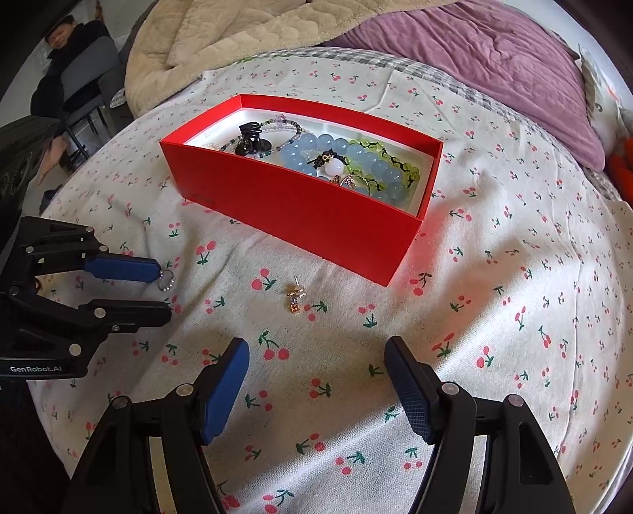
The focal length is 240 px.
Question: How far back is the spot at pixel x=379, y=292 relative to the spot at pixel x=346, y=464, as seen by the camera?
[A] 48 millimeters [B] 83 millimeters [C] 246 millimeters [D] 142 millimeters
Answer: [A]

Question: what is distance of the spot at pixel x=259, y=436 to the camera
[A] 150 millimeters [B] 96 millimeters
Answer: [B]

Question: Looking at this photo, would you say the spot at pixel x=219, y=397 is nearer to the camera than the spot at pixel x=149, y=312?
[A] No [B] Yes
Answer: [B]

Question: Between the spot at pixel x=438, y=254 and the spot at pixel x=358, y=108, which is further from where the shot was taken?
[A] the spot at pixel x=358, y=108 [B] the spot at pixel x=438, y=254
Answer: [A]

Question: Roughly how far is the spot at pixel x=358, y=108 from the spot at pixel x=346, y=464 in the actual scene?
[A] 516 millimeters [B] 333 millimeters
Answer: [B]

